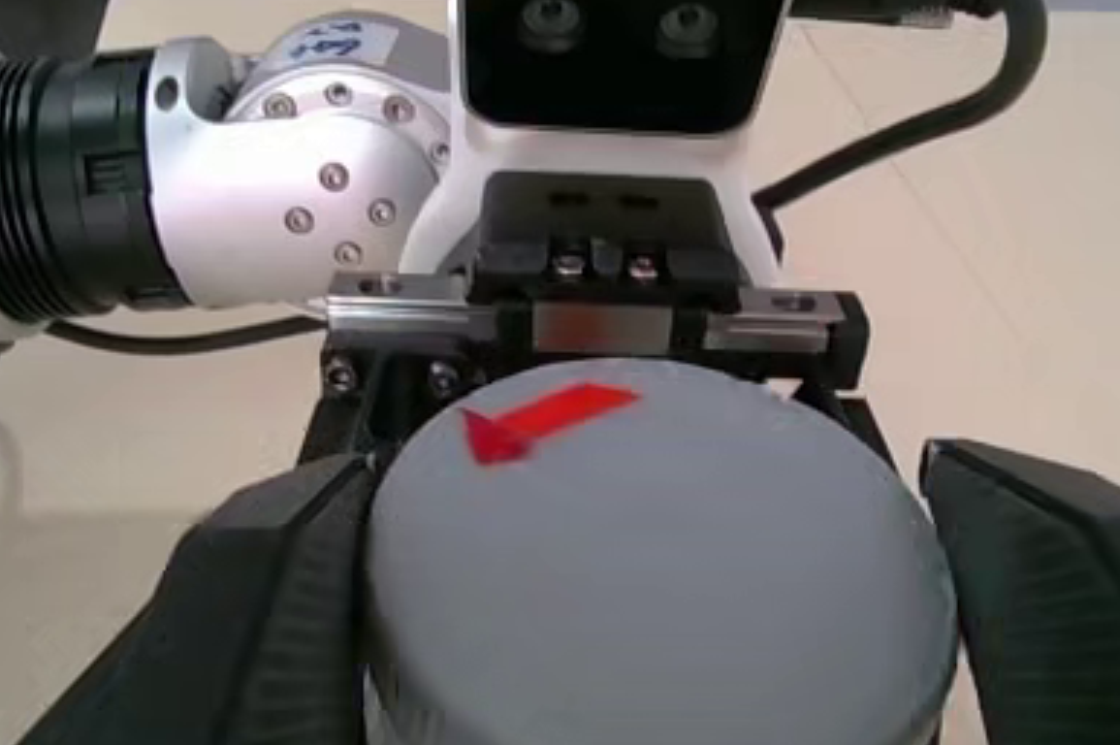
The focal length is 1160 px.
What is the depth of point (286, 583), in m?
0.074
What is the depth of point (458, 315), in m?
0.149
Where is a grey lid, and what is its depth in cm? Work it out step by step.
Position in the image: (664, 632)
Endpoints: (376, 616), (952, 616)
Apparent size = 952 - 376 = 576 px
True size ≈ 4.5 cm
Distance = focal length × true size / apparent size = 1160 × 4.5 / 576 = 9.1 cm
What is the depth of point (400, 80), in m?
0.231
